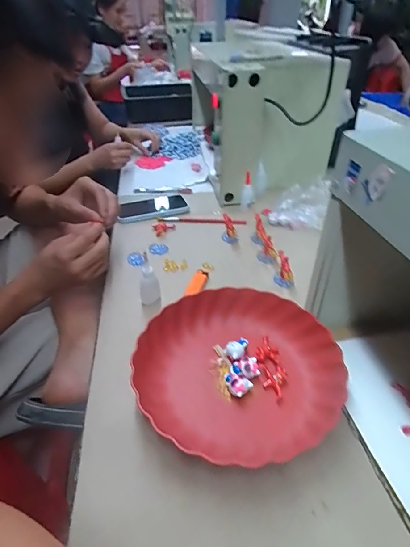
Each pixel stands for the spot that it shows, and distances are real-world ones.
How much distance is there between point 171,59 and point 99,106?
0.562 metres

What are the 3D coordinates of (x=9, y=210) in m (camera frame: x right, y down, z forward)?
(-0.415, -0.134, 0.724)

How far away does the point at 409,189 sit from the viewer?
265mm

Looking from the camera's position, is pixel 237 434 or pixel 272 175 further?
pixel 272 175

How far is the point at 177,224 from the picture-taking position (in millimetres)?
738

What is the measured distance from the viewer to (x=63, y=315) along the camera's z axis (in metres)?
0.581

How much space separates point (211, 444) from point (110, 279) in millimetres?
337

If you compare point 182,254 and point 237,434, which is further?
point 182,254

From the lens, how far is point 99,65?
6.598 ft

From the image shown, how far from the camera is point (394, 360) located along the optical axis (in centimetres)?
43.0

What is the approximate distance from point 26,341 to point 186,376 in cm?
32.7

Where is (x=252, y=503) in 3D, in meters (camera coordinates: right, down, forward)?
(0.046, 0.224, 0.328)

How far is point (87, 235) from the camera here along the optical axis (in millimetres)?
531

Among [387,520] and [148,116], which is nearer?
[387,520]

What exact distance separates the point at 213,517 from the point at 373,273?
36.8 centimetres

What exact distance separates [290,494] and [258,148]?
65.9 cm

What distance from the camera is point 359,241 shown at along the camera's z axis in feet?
1.577

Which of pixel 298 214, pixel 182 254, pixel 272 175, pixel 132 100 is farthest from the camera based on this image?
pixel 132 100

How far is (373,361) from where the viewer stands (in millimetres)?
426

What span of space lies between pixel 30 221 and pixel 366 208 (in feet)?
2.193

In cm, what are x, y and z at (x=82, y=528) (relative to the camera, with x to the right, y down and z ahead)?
(-11.3, 23.4, 31.0)

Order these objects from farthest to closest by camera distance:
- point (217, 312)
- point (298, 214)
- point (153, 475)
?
point (298, 214) > point (217, 312) > point (153, 475)

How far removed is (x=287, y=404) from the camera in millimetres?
401
